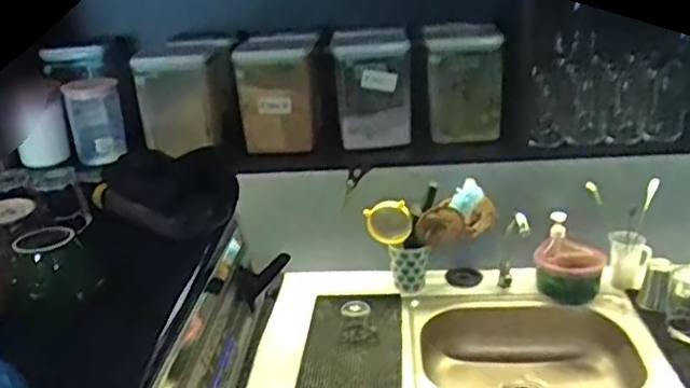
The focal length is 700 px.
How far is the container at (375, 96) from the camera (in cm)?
141.5
